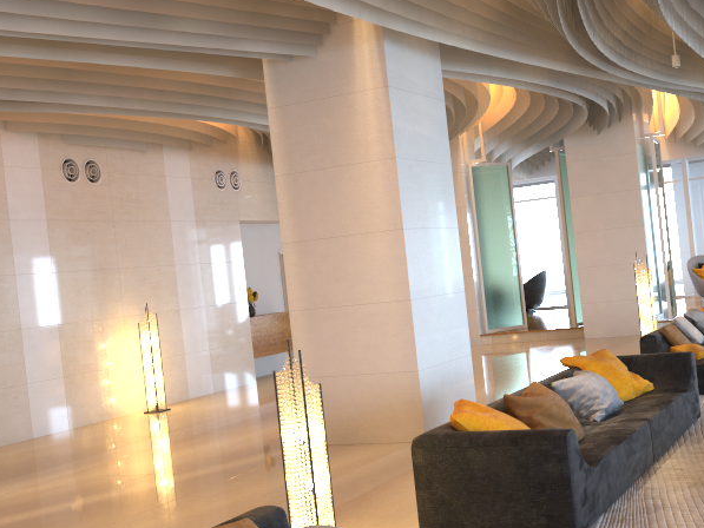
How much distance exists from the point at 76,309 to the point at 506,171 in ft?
30.7

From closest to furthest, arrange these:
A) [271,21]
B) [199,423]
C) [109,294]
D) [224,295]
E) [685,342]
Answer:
[271,21], [685,342], [199,423], [109,294], [224,295]

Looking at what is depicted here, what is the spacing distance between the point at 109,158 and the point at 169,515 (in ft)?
26.2

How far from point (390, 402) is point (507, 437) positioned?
3837 mm

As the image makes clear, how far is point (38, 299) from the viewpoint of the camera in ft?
42.5

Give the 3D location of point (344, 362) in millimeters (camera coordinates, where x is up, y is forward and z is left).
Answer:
(-889, 9442, 60)

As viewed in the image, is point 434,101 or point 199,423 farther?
point 199,423

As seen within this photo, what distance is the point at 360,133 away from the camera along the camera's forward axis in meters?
9.28

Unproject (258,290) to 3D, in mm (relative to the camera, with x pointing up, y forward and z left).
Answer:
(-458, 18097, 1587)

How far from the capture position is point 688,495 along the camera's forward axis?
19.7 feet

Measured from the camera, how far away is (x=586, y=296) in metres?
18.1

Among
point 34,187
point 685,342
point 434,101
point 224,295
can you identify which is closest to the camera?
point 434,101

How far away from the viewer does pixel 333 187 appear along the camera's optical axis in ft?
30.9

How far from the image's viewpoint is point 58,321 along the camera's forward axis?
43.4 ft

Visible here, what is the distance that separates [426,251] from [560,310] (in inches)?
628

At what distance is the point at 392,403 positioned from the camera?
9.23 meters

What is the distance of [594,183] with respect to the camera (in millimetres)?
17941

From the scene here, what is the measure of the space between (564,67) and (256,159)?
731cm

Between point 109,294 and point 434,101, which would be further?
point 109,294

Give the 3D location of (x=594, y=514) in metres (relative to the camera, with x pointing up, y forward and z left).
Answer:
(-1.36, 5.57, -1.32)

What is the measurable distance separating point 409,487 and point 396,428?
1.97m

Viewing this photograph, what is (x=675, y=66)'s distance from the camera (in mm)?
11723
